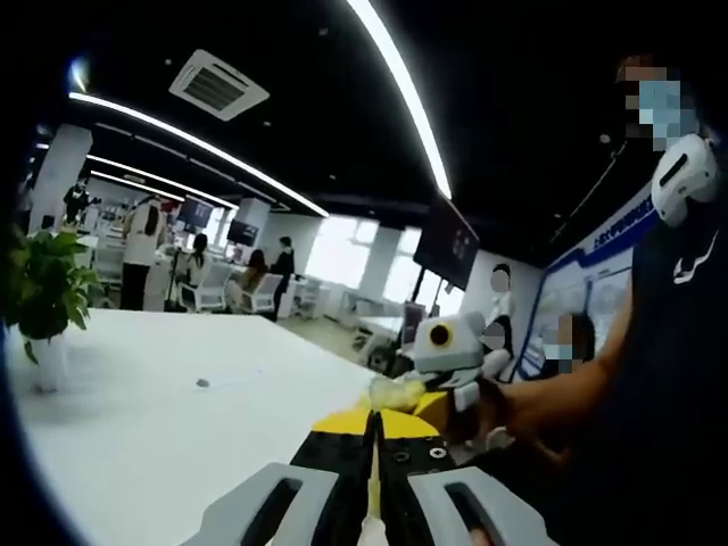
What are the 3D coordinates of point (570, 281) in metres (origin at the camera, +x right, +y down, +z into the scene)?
(2.287, -0.161, 2.156)

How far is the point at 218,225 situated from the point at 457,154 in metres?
5.52

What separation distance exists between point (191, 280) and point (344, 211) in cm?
383.8

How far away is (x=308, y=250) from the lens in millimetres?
5366

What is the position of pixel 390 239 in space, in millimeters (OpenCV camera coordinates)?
(297, -1139, 4840)

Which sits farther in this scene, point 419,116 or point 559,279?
point 559,279

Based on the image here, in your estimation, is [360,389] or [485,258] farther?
[485,258]

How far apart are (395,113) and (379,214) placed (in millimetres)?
2890

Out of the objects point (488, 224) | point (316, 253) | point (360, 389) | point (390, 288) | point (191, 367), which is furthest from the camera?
point (316, 253)

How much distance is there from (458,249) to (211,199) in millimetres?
6568

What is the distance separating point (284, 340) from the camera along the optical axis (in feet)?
3.47

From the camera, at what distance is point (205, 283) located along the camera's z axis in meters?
2.12

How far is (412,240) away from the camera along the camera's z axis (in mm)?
4694

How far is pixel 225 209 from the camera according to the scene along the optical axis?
4976 mm

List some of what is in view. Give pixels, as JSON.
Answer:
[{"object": "white table", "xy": [170, 432]}, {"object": "thin yellow strip", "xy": [373, 494]}, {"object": "plant", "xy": [46, 298]}, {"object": "pale yellow sample", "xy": [397, 394]}]

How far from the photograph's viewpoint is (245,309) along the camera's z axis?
2736 millimetres

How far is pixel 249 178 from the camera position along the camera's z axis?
14.156 ft

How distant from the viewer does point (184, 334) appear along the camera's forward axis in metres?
0.67
